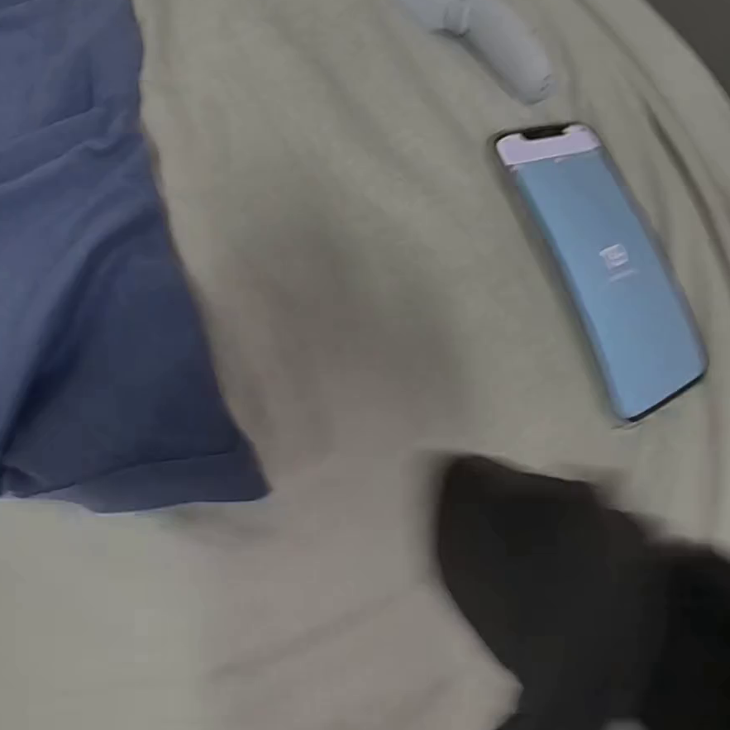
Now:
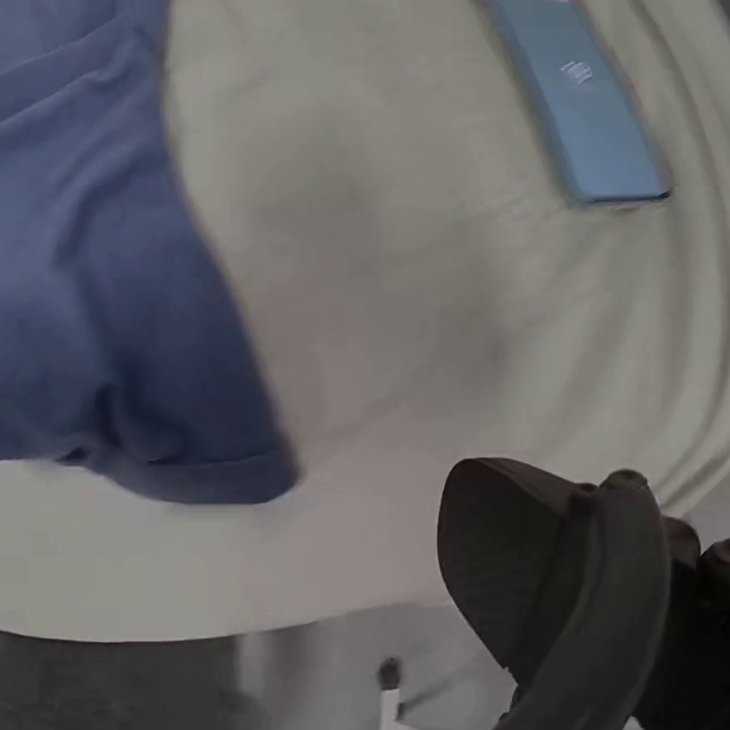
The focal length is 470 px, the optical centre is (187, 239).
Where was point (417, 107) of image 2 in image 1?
[440, 377]
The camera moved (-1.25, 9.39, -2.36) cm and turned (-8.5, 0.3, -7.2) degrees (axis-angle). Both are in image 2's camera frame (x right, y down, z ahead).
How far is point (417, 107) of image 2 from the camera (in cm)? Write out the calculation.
Match in image 1: (440, 377)
Lens distortion: too large to triangulate
Estimated depth: about 18.0 cm
